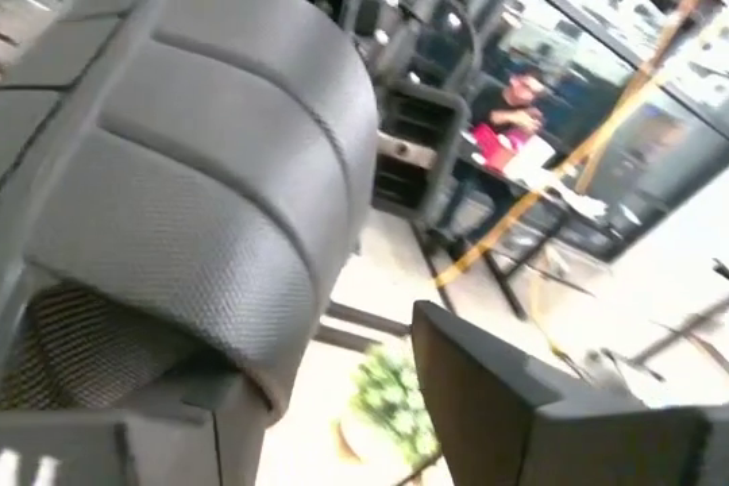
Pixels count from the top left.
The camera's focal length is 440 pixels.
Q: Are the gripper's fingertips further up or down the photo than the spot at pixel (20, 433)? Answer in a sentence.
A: The gripper's fingertips are further up in the photo.
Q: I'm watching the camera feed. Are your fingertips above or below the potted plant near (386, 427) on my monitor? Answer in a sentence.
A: In the picture, the fingertips are above the potted plant near (386, 427).
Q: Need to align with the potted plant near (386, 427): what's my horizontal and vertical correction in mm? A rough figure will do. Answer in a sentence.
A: The gripper is lined up with the potted plant near (386, 427) once it moves 67 mm to the right and 275 mm down.
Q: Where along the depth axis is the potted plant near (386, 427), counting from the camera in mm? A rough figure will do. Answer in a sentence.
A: The potted plant near (386, 427) is at a depth of 446 mm.
